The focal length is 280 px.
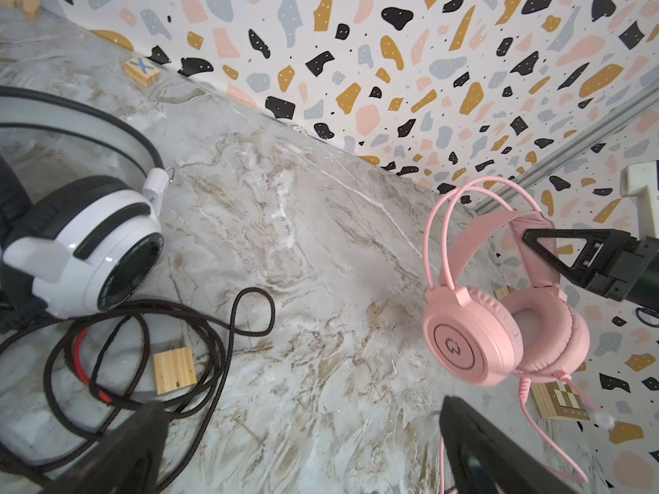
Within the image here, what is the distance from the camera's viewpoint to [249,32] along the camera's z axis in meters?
0.419

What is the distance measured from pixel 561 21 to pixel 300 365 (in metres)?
0.654

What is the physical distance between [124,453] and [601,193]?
0.933 meters

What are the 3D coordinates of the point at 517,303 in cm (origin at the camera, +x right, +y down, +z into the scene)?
(23.3, 6.7, 36.7)

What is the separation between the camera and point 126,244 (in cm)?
17.5

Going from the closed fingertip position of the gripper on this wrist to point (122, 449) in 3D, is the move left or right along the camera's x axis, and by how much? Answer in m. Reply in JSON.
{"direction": "left", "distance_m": 0.045}

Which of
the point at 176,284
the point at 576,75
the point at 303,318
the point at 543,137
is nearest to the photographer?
the point at 176,284

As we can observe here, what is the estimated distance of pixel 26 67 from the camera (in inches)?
11.02

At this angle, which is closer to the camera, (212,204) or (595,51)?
(212,204)

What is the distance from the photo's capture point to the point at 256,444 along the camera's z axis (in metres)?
0.238

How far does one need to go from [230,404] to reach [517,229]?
1.314 feet

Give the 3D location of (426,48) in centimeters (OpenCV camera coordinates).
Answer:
(15.8, -30.9, 49.6)

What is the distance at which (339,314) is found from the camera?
366mm

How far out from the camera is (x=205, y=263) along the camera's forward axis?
0.956 ft

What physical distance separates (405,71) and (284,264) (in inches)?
15.84

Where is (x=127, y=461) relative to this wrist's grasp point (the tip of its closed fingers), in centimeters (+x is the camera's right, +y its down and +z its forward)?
(-4.5, -0.1, -2.3)

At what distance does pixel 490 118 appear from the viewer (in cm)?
63.7

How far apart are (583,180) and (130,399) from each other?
956 millimetres

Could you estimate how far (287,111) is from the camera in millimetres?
531

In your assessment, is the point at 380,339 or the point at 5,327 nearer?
the point at 5,327

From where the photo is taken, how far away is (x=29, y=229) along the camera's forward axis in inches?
5.58

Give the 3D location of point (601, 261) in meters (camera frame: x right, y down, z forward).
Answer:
(0.297, 0.016, 0.333)

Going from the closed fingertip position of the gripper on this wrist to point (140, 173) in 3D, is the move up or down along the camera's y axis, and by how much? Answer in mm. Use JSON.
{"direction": "up", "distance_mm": 132}

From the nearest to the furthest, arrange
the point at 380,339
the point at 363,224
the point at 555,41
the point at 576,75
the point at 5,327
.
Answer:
the point at 5,327
the point at 380,339
the point at 363,224
the point at 555,41
the point at 576,75

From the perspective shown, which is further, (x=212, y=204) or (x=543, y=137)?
(x=543, y=137)

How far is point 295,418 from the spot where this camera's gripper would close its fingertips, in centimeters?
20.9

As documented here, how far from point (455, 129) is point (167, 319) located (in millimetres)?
655
